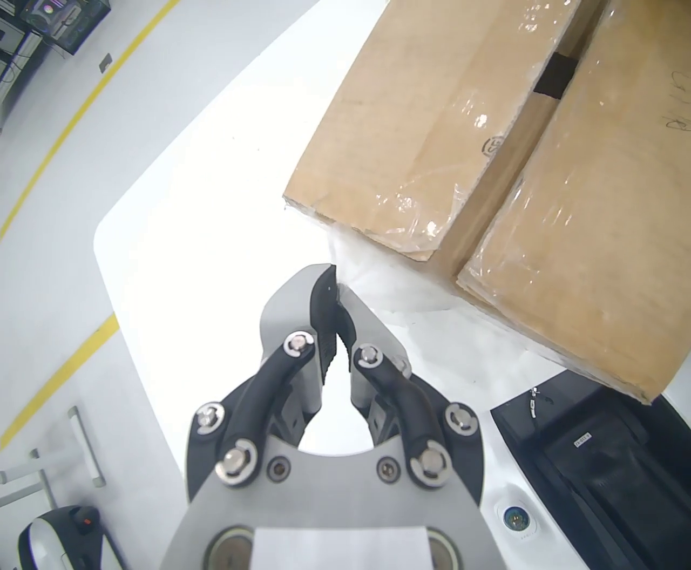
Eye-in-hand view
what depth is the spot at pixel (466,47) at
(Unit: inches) Approximately 5.1 inches
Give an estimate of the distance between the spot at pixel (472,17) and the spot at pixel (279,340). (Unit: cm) Approximately 19.9 centimeters
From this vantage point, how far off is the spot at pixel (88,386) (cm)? Approximately 136.9 centimeters
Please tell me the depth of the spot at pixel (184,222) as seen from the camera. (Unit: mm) Approximately 417 millimeters
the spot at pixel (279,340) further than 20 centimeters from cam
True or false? False
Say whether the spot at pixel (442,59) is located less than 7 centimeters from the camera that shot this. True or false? False
